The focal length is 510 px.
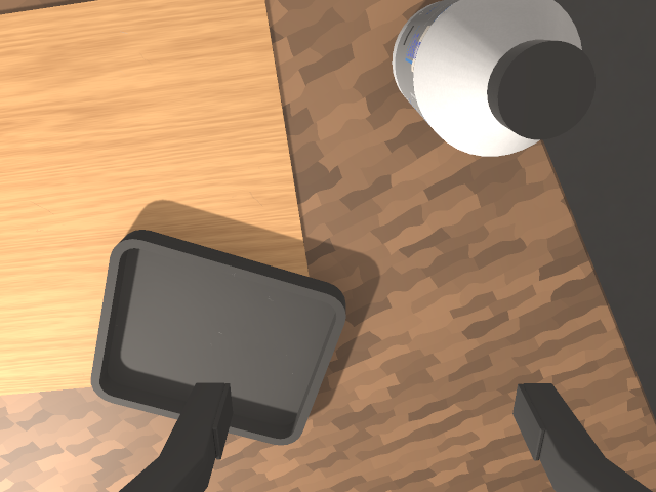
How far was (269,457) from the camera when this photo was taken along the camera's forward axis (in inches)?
17.62

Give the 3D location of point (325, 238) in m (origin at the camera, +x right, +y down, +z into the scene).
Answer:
(-0.002, -0.005, 0.363)

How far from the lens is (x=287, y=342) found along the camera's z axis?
394 mm

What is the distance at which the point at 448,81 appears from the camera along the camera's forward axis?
0.193 meters

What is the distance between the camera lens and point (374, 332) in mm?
394

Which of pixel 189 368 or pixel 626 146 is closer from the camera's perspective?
pixel 189 368

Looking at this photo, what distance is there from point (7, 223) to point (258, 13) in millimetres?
231

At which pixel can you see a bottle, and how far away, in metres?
(478, 76), 0.180 metres

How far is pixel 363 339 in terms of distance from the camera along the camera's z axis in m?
0.397

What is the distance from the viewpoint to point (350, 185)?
1.140 feet

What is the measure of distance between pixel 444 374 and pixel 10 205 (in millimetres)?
345

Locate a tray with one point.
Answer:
[213,334]

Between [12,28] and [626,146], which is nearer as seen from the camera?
[12,28]

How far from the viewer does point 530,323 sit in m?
0.387

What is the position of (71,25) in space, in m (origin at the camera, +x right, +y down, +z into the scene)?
(-0.156, -0.134, 0.310)

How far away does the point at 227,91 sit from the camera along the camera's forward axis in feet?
1.060

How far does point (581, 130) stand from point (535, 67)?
3.784 ft

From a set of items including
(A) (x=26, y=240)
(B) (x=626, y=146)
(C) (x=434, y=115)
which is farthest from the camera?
(B) (x=626, y=146)

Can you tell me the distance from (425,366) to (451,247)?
0.104m
